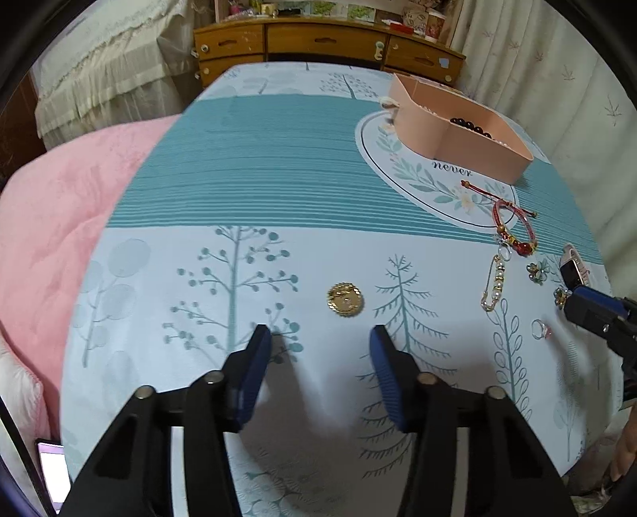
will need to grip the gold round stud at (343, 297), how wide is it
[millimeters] 21 mm
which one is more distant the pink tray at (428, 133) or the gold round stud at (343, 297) the pink tray
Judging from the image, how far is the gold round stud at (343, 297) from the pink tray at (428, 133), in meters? 0.181 m
